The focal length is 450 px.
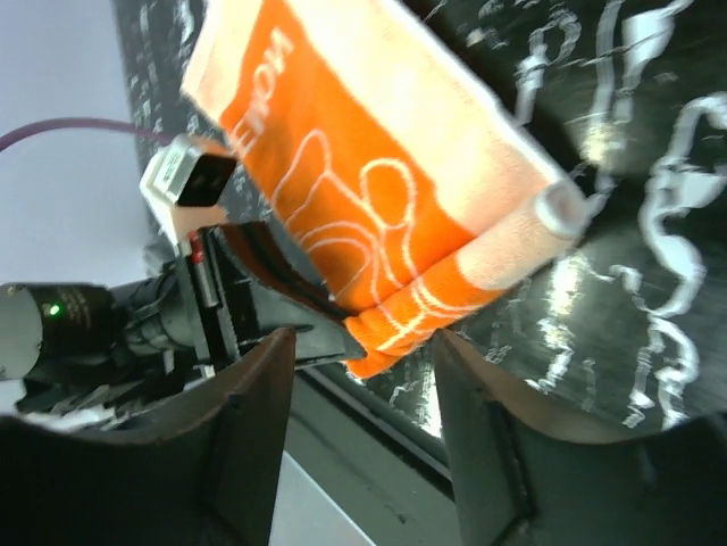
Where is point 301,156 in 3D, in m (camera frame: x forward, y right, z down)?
(0.314, -0.047, -0.086)

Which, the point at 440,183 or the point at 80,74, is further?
the point at 80,74

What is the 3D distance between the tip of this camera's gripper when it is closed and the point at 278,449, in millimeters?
49

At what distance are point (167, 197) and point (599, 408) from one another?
27.5 cm

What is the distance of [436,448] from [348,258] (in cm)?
16.0

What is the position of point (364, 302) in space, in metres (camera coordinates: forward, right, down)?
(0.284, -0.003, 0.015)

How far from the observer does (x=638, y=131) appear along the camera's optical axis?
179 millimetres

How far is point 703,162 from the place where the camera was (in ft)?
0.545

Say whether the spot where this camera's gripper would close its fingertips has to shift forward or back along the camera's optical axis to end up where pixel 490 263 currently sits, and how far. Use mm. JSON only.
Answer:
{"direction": "forward", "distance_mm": 43}

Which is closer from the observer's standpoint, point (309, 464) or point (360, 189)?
point (360, 189)

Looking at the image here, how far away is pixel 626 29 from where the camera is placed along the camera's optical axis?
174 millimetres

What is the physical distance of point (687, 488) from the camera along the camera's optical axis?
0.112ft

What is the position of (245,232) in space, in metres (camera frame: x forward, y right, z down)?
(0.300, -0.082, -0.030)

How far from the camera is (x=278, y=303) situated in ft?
0.914

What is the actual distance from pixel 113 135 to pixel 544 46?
684 millimetres

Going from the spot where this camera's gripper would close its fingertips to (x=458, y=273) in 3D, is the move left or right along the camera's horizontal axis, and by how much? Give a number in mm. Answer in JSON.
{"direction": "right", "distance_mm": 45}

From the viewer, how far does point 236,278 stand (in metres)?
0.278

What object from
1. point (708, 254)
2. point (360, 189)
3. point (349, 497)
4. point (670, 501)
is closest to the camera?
point (670, 501)

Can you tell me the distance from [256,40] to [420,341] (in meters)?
0.243

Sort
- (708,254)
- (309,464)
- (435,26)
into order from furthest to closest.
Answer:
(309,464), (435,26), (708,254)

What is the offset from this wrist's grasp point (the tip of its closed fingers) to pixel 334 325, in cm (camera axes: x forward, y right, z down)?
(12.4, -1.9, 1.0)

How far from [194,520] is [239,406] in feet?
0.069

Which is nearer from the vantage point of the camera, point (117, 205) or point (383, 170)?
point (383, 170)

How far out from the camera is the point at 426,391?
0.315m

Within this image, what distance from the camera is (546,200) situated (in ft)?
0.566

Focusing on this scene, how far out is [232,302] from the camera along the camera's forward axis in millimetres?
279

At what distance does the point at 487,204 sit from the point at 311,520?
455mm
